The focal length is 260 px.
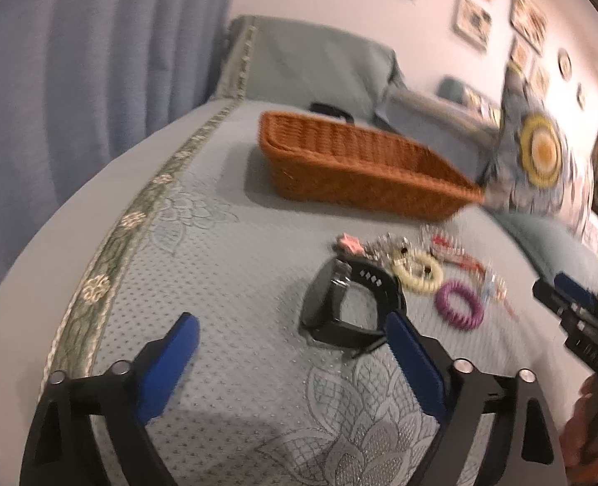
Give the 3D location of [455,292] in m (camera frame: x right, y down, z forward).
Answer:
(0.121, 0.038, 0.168)

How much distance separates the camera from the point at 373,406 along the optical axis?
0.367 ft

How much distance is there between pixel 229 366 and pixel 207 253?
87mm

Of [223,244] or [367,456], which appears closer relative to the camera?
[367,456]

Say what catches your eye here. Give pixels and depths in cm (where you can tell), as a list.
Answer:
- bed cover (231,269): 17.0 cm
- black watch (345,303)
- brown wicker basket (360,165)
- cream coil bracelet (418,270)
- purple coil bracelet (460,299)

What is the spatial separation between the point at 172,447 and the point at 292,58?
4.025ft

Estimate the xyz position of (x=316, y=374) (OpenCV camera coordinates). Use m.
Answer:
(0.010, 0.070, 0.124)

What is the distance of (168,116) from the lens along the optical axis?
64.3cm

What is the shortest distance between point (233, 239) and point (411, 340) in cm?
14.6

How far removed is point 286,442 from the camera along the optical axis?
97 mm

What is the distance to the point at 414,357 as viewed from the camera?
7.9 centimetres

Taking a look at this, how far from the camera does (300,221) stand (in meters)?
0.210

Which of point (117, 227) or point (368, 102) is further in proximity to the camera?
point (368, 102)

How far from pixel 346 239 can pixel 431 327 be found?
0.092 meters

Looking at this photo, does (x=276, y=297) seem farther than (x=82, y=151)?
No

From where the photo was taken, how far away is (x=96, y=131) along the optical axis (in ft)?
1.043

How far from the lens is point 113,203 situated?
0.225 meters

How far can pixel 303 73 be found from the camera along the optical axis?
3.106 ft
